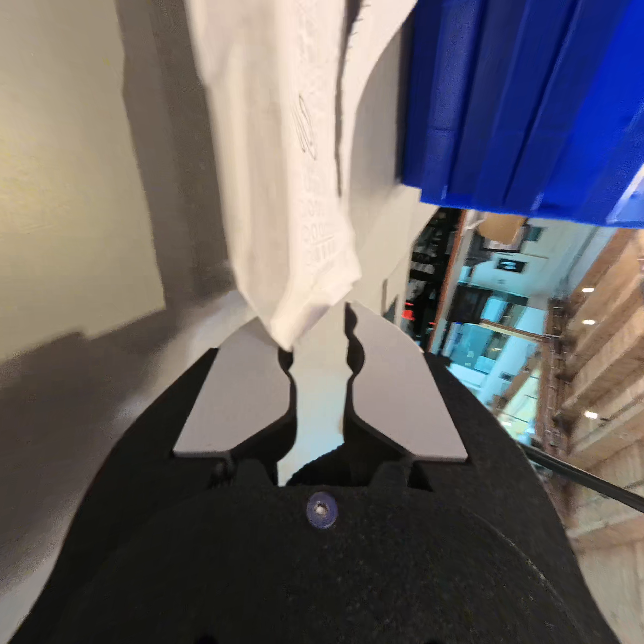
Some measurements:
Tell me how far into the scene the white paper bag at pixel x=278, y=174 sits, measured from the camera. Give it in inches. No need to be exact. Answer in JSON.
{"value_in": 3}
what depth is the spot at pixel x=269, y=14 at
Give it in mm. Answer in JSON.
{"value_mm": 64}
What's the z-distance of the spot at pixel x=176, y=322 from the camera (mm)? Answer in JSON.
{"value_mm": 118}
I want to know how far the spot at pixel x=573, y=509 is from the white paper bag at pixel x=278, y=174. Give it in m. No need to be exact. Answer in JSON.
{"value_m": 6.58}
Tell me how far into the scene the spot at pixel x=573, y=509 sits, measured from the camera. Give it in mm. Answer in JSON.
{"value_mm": 4311}
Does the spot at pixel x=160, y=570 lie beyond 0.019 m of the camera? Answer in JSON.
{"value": true}
